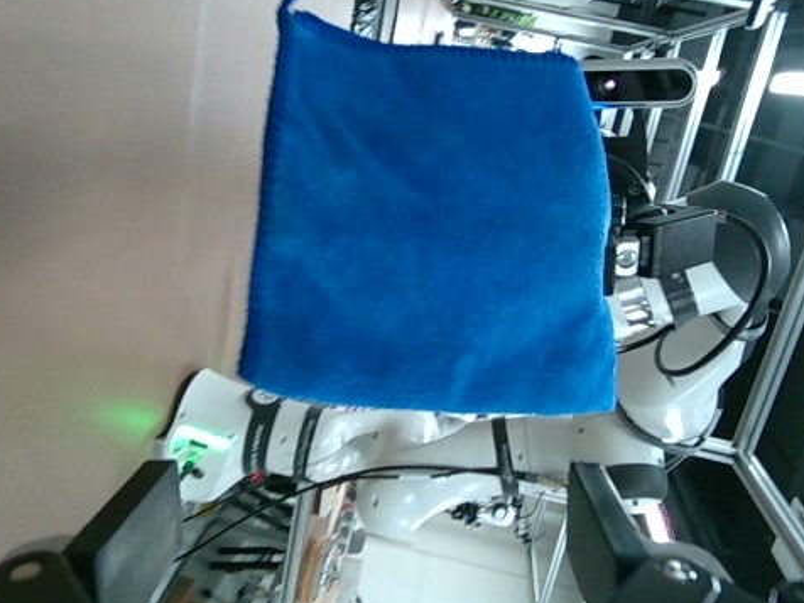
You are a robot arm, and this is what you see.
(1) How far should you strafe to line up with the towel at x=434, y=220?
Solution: Right 1.7 centimeters.
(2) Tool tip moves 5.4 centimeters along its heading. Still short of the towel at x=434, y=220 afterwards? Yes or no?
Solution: Yes.
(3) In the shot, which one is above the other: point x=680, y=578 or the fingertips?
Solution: The fingertips.
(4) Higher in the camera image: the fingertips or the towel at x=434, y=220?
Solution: The towel at x=434, y=220.
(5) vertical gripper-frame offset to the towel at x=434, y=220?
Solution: Up 6.8 centimeters.
